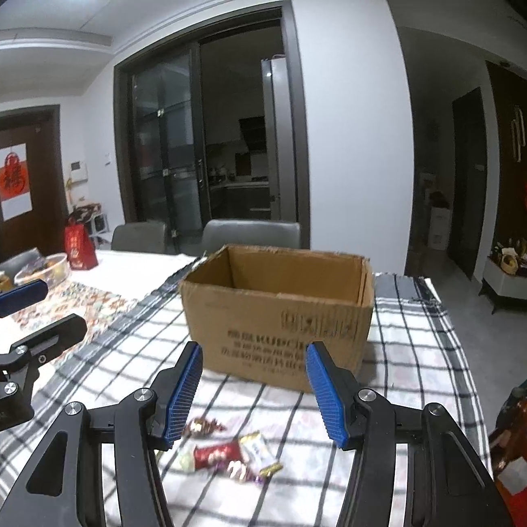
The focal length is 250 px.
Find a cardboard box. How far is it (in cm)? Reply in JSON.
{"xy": [254, 304], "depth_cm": 27.0}
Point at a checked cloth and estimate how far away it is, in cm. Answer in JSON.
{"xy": [414, 357], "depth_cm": 33.5}
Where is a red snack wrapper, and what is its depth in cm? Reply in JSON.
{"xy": [202, 458], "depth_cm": 21.4}
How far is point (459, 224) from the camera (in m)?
2.26
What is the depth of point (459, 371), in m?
0.28
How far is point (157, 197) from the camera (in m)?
1.86
